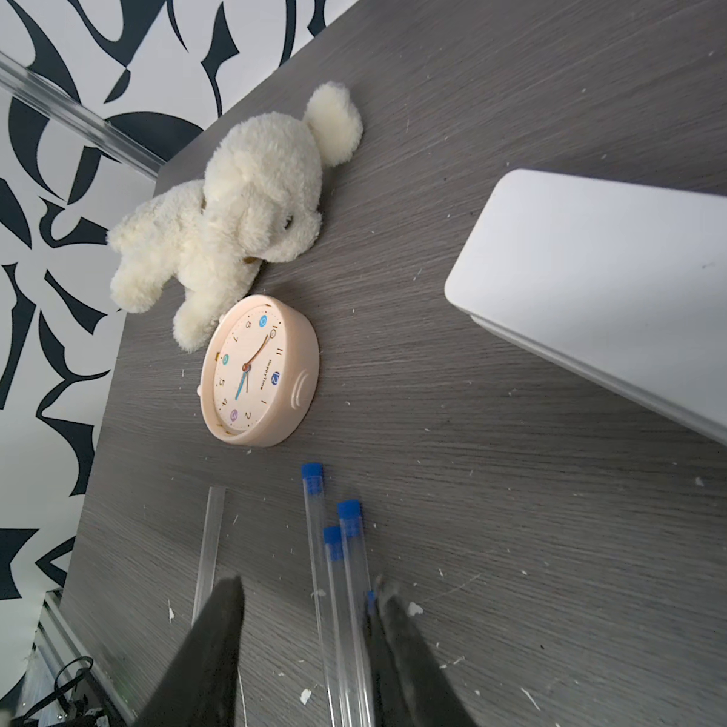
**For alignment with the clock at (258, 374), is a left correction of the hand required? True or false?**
True

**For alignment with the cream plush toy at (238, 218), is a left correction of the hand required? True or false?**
True

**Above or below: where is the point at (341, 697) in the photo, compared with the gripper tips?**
Below

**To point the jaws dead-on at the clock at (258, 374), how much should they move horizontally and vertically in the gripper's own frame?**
Left by 51 mm, down by 70 mm

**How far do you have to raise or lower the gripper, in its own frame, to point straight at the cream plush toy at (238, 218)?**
Up by 44 mm

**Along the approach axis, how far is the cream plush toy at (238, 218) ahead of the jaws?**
258 mm

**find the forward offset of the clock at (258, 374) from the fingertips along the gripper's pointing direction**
238 mm

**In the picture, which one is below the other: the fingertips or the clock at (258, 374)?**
The fingertips

